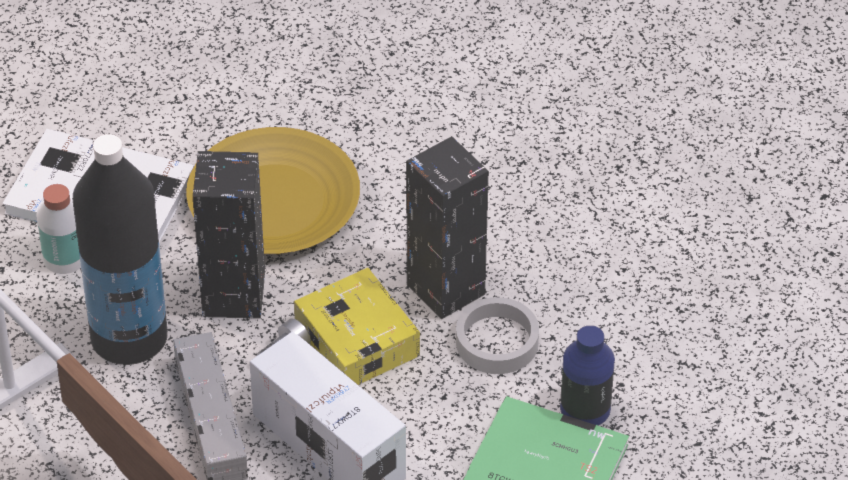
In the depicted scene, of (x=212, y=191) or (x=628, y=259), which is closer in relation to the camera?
(x=212, y=191)

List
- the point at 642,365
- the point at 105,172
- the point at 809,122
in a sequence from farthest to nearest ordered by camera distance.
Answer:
the point at 809,122, the point at 642,365, the point at 105,172

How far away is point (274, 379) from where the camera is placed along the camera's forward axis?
121.74 inches

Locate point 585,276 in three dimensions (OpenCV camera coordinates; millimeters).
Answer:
(187, 42, 3317)

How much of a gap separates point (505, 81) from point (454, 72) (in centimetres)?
6.5

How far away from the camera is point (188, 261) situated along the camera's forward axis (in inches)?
131.14

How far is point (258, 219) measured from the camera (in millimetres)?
3197

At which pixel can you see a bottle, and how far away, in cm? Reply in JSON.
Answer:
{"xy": [58, 230], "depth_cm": 326.2}

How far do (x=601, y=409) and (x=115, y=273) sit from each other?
21.74 inches

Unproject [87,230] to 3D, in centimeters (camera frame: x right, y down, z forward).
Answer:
(-36.1, -1.0, 307.3)

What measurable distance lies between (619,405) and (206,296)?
1.583ft

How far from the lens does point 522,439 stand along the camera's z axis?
10.289 ft

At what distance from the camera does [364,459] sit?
3.028m

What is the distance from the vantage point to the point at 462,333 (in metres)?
3.227

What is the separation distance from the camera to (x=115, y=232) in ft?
10.047

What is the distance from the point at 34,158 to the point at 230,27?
33.2 centimetres

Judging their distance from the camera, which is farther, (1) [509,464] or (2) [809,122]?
(2) [809,122]

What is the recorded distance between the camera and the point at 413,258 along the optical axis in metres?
3.257
